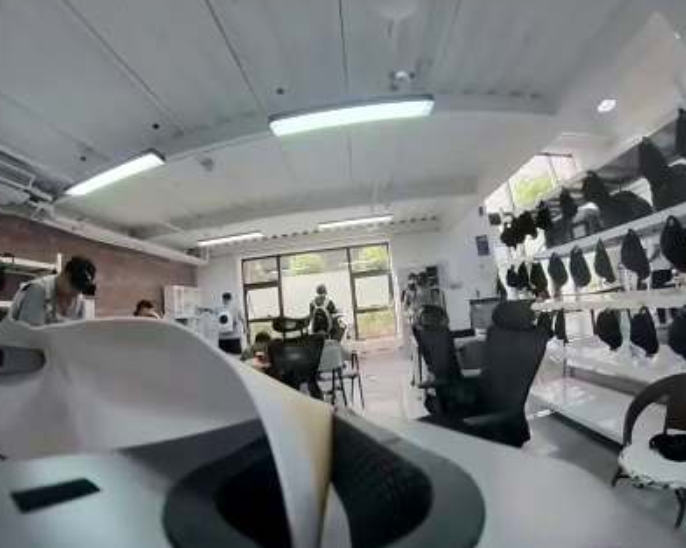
How far back from the lens is the spot at (x=307, y=209) in metres? Tell me briefly. Answer: Depth: 3.89 metres.
Of the spot at (x=553, y=422) and the spot at (x=476, y=123), which sits deeper in the scene? Tell me briefly. Answer: The spot at (x=476, y=123).
Please tell me the depth of the spot at (x=170, y=247) as seen from the camera. Answer in metres. Tell me briefly. Answer: Close to 4.61 metres.
